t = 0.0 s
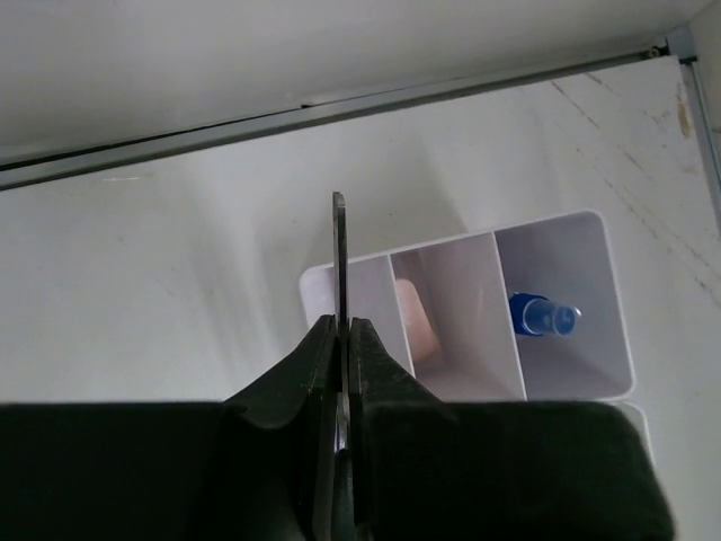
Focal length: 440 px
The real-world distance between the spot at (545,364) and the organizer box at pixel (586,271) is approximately 64 mm.
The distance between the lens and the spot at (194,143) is 309 mm.
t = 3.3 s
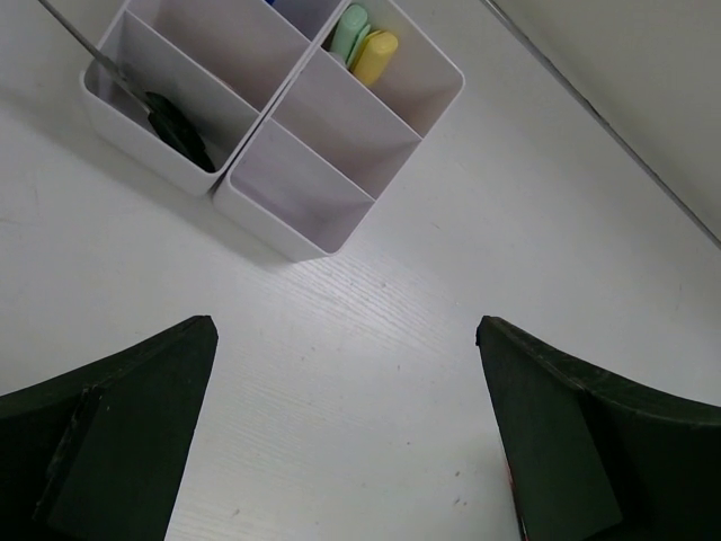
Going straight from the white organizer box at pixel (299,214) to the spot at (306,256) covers 51 mm.
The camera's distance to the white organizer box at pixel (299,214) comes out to 379 mm.
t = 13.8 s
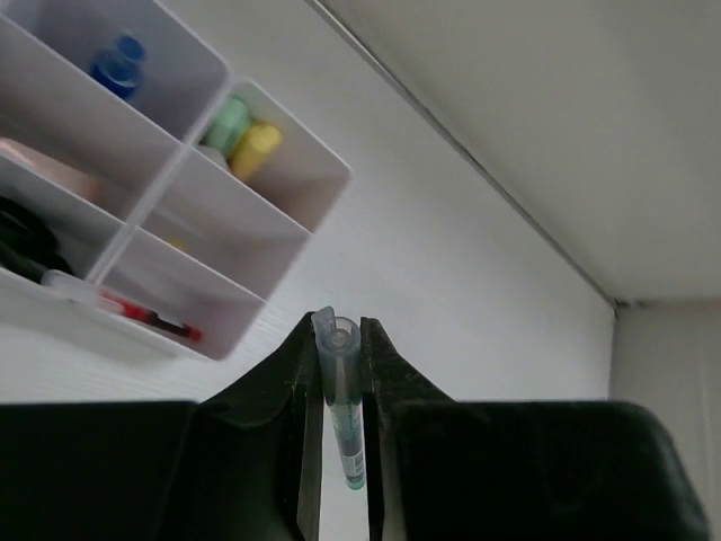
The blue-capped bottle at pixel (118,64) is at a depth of 220 mm.
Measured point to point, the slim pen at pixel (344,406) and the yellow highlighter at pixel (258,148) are 201 mm apart.
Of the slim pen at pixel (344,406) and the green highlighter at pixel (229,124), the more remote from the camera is the green highlighter.
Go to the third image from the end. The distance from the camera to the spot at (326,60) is 303 mm.
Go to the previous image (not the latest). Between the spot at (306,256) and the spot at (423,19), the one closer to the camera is the spot at (306,256).
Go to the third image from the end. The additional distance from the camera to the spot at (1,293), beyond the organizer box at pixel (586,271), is 49 mm.
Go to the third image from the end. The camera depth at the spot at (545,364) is 259 mm.
